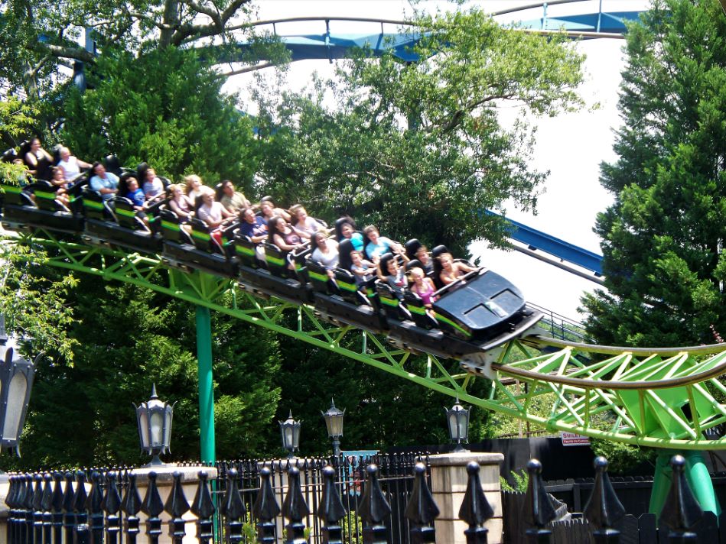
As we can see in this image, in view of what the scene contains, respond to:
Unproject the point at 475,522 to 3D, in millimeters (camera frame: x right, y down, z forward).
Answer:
(322, 719, 2533)

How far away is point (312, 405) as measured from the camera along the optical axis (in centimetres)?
1933

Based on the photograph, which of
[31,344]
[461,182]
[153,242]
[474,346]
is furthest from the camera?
[461,182]

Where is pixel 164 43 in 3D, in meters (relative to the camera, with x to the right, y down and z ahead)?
(-4.93, -5.68, 21.96)

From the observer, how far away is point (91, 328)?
17.5 m

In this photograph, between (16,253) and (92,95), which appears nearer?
(16,253)

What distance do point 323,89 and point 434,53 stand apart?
2.86 m

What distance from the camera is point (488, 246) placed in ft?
69.0

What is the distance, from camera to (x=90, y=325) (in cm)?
1753

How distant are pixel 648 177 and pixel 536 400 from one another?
874cm

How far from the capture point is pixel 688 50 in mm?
18794

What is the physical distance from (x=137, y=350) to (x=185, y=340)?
1129 millimetres

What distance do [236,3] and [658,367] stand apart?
15.3m

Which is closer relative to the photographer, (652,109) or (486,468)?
(486,468)

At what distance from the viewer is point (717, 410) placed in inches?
414

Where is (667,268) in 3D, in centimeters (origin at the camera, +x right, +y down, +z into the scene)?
(588, -7, 1711)

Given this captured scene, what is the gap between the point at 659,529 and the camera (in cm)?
264

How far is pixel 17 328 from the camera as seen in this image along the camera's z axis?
1582 centimetres

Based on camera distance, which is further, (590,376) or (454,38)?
(454,38)

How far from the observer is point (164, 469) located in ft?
21.5

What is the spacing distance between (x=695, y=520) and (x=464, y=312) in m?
8.99

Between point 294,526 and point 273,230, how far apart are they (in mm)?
10449

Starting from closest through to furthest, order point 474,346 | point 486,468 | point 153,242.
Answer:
point 486,468 → point 474,346 → point 153,242
